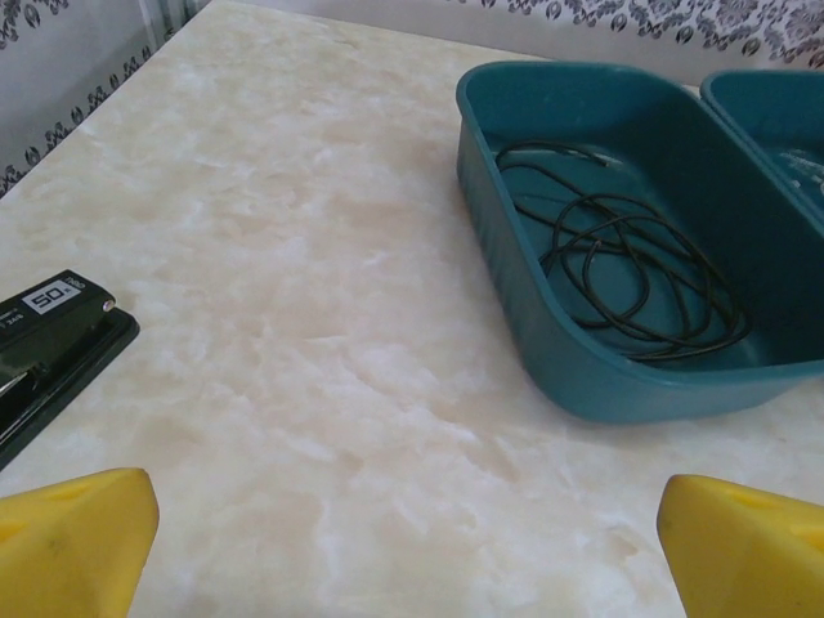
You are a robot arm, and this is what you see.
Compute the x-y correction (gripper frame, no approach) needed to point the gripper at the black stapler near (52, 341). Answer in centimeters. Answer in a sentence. The gripper should go 15 cm to the left and 3 cm down.
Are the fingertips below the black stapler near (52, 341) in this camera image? Yes.
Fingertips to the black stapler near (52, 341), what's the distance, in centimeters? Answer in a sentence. The separation between the fingertips and the black stapler near (52, 341) measures 19 cm.
